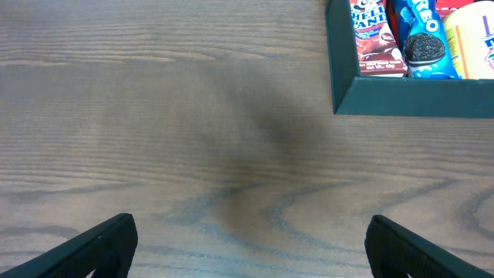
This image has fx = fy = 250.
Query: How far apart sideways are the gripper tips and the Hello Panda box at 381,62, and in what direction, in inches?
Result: 6.0 in to the right
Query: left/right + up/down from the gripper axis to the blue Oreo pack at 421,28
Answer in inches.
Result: 7.5 in to the right; 2.4 in up
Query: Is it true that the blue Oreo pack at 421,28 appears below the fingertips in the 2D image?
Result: no
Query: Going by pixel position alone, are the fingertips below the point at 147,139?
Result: yes
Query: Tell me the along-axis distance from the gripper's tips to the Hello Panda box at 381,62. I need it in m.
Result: 0.223 m
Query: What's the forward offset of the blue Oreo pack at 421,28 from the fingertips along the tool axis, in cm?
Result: 23.1 cm
